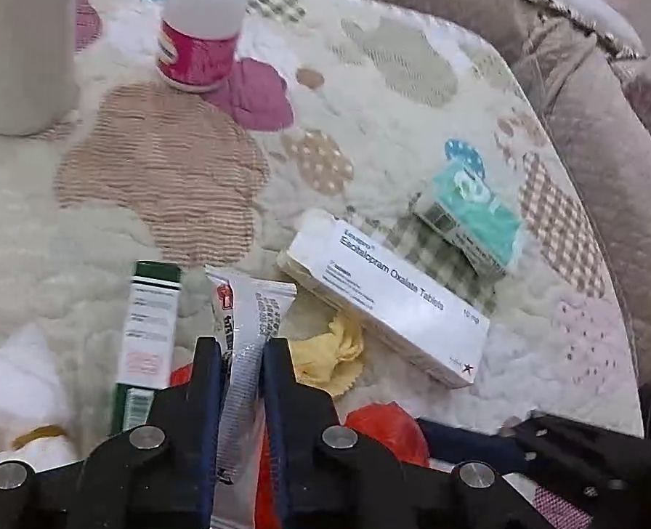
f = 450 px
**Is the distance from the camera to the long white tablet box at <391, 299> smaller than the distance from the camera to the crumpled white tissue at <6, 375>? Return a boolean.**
false

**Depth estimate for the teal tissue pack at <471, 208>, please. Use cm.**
26.8 centimeters

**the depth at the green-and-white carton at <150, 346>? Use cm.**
16.3 centimeters

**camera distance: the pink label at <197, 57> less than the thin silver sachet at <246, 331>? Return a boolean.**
false

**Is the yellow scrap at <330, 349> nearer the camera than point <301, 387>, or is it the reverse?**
point <301, 387>

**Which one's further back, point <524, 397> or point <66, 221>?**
point <524, 397>

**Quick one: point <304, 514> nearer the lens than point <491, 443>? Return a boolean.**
true

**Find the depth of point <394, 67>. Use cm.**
35.4 centimeters

